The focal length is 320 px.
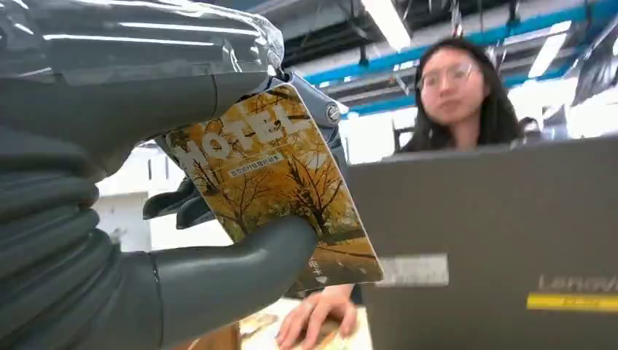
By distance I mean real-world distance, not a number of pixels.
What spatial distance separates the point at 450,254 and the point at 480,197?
57 mm

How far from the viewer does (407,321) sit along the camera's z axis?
0.308 m

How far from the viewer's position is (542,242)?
10.29 inches

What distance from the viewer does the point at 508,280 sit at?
0.275 m

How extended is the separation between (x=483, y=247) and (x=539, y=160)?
3.30 inches

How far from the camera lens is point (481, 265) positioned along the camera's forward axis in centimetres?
27.7

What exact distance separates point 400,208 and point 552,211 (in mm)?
119

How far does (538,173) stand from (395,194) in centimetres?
11.2

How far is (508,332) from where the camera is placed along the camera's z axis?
0.287 m

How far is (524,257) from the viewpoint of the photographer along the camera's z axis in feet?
0.877

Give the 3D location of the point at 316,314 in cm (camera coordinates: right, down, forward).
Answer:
(1.3, 20.8, 47.7)

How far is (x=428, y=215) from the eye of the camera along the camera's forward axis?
275 millimetres

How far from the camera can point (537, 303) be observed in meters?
0.275

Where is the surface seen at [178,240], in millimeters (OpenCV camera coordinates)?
(-218, 108, 532)
